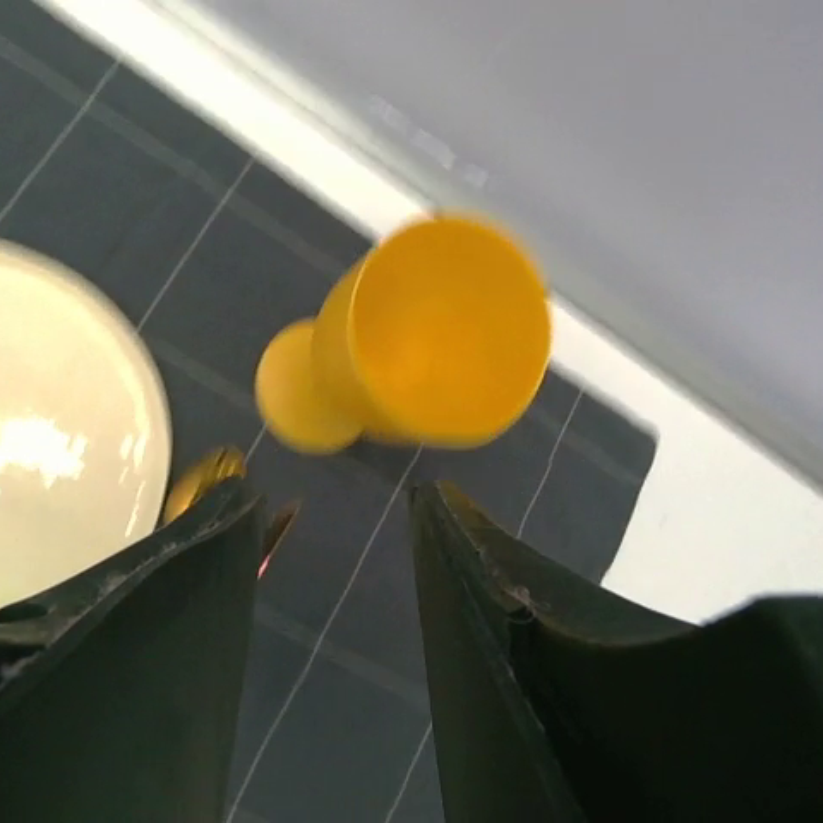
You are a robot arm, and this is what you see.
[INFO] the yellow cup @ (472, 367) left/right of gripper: right
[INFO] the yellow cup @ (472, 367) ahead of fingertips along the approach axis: 10.3cm
